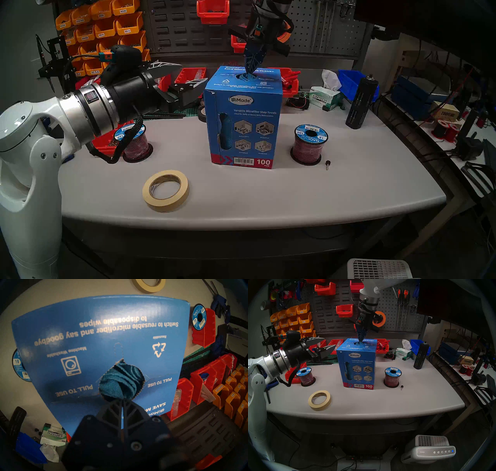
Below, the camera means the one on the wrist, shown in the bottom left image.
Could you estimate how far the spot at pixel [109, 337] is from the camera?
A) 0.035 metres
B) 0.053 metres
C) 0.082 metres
C
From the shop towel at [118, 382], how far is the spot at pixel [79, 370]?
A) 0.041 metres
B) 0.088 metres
A
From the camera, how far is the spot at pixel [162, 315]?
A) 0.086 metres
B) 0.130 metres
A
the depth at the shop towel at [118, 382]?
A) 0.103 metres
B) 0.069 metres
A
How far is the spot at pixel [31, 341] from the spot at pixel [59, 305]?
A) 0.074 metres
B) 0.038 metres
B
